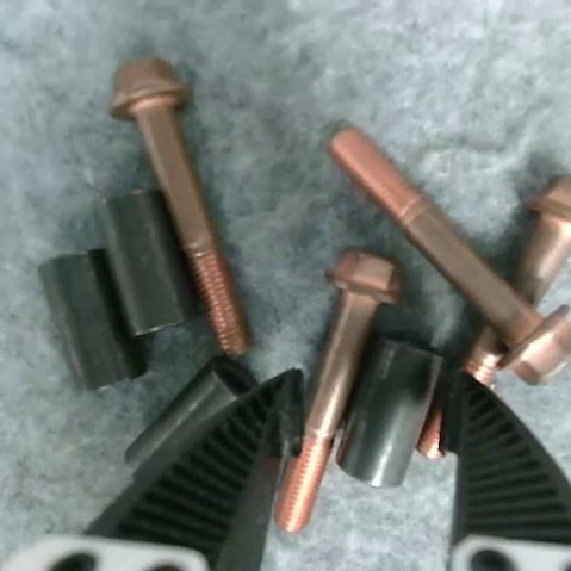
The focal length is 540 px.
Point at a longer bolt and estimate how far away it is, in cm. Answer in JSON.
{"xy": [540, 342], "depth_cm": 11.5}
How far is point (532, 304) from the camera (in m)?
0.13
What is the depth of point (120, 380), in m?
0.13
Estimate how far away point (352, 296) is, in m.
0.13
